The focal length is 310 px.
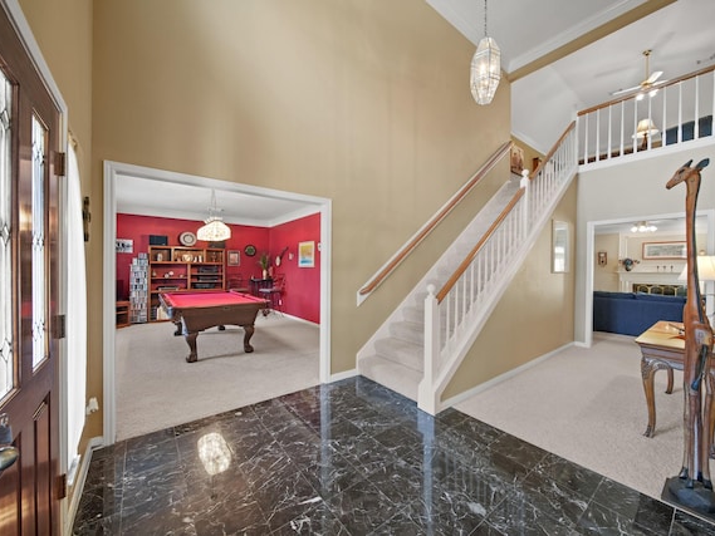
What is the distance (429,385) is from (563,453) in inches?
41.0

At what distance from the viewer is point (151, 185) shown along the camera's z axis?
18.0ft

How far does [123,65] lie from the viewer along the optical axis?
237cm

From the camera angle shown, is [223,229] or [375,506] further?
[223,229]

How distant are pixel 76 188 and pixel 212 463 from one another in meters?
1.92

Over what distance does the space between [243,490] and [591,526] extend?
6.30 feet

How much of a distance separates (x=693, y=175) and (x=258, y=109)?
10.8 ft

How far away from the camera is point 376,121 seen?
3.93 meters

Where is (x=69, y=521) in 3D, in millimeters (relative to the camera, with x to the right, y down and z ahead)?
(-1467, 1294, 1564)

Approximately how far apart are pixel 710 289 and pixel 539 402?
10.9 ft

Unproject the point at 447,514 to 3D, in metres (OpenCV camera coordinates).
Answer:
(0.50, 1.35, 1.70)

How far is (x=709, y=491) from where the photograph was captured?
1.71 m

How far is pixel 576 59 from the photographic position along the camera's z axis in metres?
5.85

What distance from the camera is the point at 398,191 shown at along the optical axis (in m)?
4.16

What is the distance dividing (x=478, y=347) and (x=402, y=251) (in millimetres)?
1475

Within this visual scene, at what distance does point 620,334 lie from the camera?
19.5 feet

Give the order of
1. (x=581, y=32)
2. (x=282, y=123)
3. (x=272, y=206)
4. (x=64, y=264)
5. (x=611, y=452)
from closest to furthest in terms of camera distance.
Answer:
(x=64, y=264), (x=611, y=452), (x=282, y=123), (x=581, y=32), (x=272, y=206)

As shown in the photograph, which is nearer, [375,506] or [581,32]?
[375,506]

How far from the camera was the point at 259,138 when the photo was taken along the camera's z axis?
3.01 m

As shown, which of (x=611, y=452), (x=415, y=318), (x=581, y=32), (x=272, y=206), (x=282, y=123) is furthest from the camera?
(x=272, y=206)

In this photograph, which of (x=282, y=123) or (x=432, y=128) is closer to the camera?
(x=282, y=123)

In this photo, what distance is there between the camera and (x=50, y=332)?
1.35 m

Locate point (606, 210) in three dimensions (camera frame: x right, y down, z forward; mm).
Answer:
(4053, -942, 5057)
